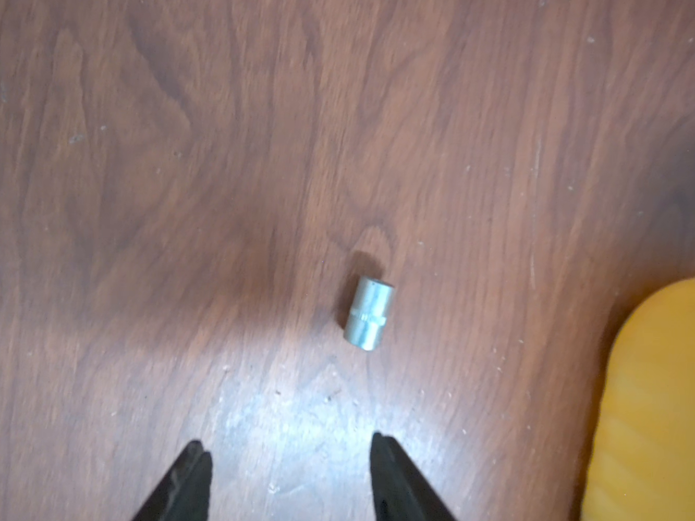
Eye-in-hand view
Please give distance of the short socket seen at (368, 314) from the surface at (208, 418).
About 2.9 in.
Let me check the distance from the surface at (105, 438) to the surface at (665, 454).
About 8.2 in.
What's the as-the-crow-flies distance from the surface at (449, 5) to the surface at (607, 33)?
About 2.7 in.
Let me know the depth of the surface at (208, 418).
About 5.3 in.
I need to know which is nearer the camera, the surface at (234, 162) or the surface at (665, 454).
The surface at (234, 162).
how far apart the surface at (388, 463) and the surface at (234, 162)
About 4.0 in.
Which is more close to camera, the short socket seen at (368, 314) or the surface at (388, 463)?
The surface at (388, 463).
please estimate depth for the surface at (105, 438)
About 4.9 in.
